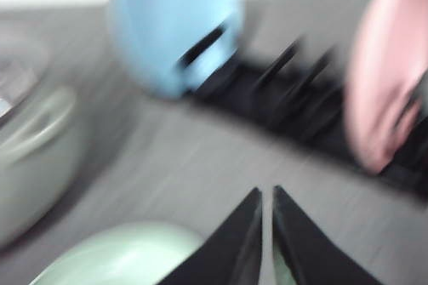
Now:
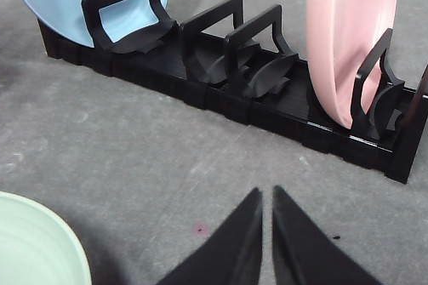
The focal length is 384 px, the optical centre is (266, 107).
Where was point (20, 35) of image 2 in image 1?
[125, 77]
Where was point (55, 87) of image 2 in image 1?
[162, 127]
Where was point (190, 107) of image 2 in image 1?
[261, 140]
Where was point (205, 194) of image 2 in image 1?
hidden
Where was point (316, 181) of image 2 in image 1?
[359, 204]
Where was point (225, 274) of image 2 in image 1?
on the gripper
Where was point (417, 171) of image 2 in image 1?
out of view
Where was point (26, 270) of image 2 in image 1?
out of view
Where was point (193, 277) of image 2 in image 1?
on the gripper
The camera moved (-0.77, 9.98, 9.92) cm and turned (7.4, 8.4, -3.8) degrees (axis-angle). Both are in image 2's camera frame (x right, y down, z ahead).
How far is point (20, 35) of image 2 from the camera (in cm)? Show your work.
Match in image 1: (125, 77)
Lens distortion: small
With the camera's turn undone = (125, 77) rotated by (-7.4, -8.4, 3.8) degrees = (58, 115)
Shift in y = 115 - 35 = 80 px
Pixels from centre = 115 - 107 = 8 px
Depth = (focal length · move down - pixels from centre · move ahead) / shift = (384 · 9.98 - 8 · 9.92) / 80 = (3832.32 - 79.36) / 80 = 3752.96 / 80 = 46.9 cm
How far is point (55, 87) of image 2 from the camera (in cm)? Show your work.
Match in image 1: (162, 127)
Lens distortion: small
With the camera's turn undone = (162, 127) rotated by (-7.4, -8.4, 3.8) degrees = (94, 170)
Shift in y = 170 - 87 = 83 px
Pixels from centre = 170 - 107 = 63 px
Depth = (focal length · move down - pixels from centre · move ahead) / shift = (384 · 9.98 - 63 · 9.92) / 83 = (3832.32 - 624.96) / 83 = 3207.36 / 83 = 38.6 cm
